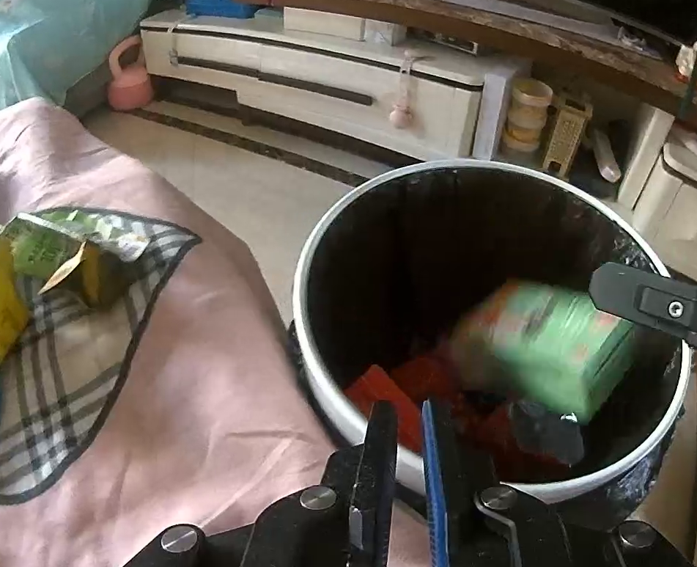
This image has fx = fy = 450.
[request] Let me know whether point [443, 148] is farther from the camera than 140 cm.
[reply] No.
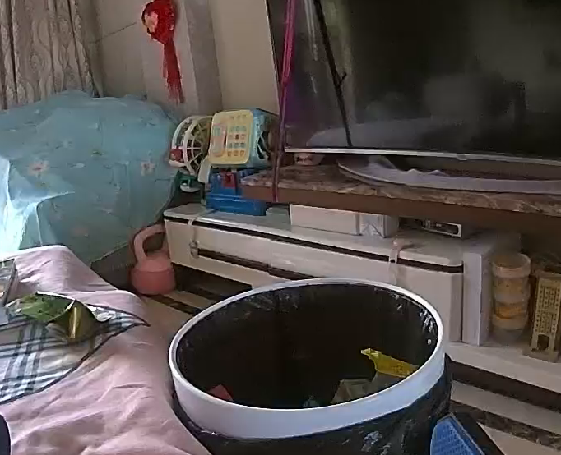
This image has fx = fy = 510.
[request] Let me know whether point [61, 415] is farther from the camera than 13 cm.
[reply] Yes.
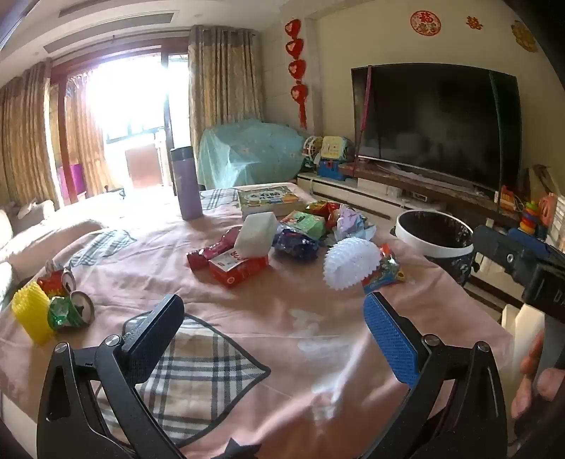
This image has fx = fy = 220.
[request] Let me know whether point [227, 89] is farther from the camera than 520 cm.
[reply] No.
